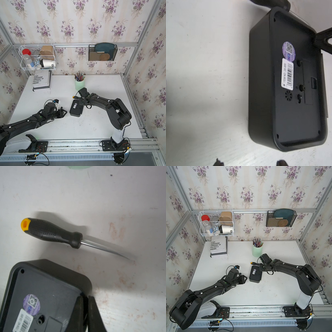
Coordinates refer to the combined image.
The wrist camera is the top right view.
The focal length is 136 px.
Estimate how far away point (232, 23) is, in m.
0.16
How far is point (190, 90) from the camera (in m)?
0.13
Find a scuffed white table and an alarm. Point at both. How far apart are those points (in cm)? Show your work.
Scuffed white table: pixel (185, 32), depth: about 13.2 cm
Alarm: pixel (286, 87), depth: about 15.0 cm
Gap across the image: about 11.4 cm
Depth gap = 15.0 - 13.2 = 1.8 cm
Distance = sqrt(gap across the image^2 + depth gap^2) = sqrt(11.4^2 + 1.8^2) = 11.5 cm
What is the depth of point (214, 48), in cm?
14.7
